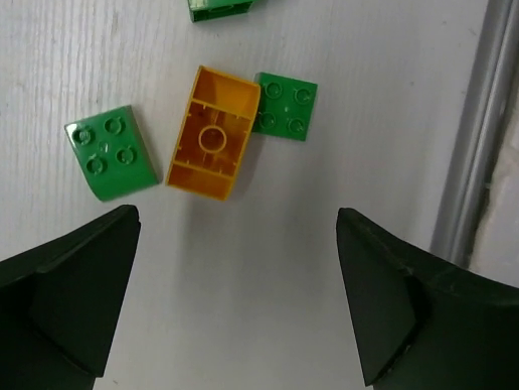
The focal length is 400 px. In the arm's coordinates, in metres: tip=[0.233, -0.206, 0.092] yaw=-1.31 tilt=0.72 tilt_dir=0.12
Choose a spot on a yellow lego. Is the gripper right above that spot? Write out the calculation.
Yellow lego: at (220, 115)
Spot straight below the gripper: (228, 189)
Error right in the image ≈ -0.004 m
Error up in the image ≈ 0.036 m
Image right, in the arm's axes = (cos(yaw), sin(yaw)) = (cos(-1.31), sin(-1.31)) = (0.258, -0.966)
Image up, in the arm's axes = (-sin(yaw), cos(yaw)) = (0.966, 0.258)
Move = error right · image right + error up · image up = -0.004 · (0.258, -0.966) + 0.036 · (0.966, 0.258) = (0.034, 0.013) m
New position = tip + move = (0.233, -0.206) + (0.034, 0.013) = (0.267, -0.193) m
Length of the move = √(0.034² + 0.013²) = 0.036 m
Lined up (within 0.02 m)? 0.036 ≥ 0.02, so no
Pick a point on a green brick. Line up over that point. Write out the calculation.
Green brick: at (107, 140)
Spot straight below the gripper: (228, 189)
Error right in the image ≈ -0.061 m
Error up in the image ≈ 0.024 m
Image right, in the arm's axes = (cos(yaw), sin(yaw)) = (cos(-1.31), sin(-1.31)) = (0.258, -0.966)
Image up, in the arm's axes = (-sin(yaw), cos(yaw)) = (0.966, 0.258)
Move = error right · image right + error up · image up = -0.061 · (0.258, -0.966) + 0.024 · (0.966, 0.258) = (0.007, 0.065) m
New position = tip + move = (0.233, -0.206) + (0.007, 0.065) = (0.240, -0.141) m
Length of the move = √(0.007² + 0.065²) = 0.065 m
Lined up already (within 0.02 m)? 0.065 ≥ 0.02, so no
